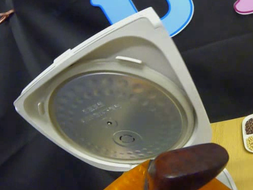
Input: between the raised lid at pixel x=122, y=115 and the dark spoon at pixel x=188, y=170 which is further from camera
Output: raised lid
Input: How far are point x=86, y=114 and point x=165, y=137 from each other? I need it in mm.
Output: 111
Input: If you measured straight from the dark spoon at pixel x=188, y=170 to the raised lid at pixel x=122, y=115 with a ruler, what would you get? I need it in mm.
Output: 143
